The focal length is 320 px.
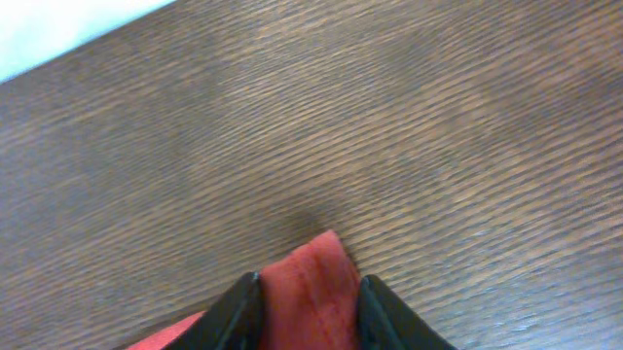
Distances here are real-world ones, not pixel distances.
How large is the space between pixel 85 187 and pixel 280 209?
3.25 inches

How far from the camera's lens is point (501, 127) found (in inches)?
4.10

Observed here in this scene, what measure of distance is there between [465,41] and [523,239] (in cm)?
7.0

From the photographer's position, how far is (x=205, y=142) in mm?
121

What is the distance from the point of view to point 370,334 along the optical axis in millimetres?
82

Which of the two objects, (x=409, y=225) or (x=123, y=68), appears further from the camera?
(x=123, y=68)

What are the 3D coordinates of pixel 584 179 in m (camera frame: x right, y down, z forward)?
(0.086, 0.002, 0.098)

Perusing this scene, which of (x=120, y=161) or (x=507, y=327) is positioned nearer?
(x=507, y=327)

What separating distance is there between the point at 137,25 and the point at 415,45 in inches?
4.59

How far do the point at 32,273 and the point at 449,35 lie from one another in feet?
0.602

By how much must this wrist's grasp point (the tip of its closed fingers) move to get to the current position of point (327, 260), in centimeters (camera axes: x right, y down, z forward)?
(0.6, -0.8, 0.5)

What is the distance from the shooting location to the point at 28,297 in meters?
0.122

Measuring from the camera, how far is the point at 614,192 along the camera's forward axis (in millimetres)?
95

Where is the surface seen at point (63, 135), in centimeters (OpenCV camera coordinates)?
(-10.4, -1.6, 13.3)

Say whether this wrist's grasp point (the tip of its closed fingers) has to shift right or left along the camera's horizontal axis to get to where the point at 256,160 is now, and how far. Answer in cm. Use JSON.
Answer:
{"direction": "left", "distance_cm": 1.9}

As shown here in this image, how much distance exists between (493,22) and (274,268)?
0.374 feet

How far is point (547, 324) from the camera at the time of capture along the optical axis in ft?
0.302

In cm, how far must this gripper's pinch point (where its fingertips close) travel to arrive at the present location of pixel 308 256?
1.0

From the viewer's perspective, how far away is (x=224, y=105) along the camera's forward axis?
123mm

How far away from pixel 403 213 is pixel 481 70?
0.057 metres

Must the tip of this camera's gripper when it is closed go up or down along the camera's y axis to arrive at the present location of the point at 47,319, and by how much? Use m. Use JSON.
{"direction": "down", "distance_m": 0.021}

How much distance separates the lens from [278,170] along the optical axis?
0.114m

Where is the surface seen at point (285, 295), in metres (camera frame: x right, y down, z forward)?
(-0.007, 0.037, 0.097)

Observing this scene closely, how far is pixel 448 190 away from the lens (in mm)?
104
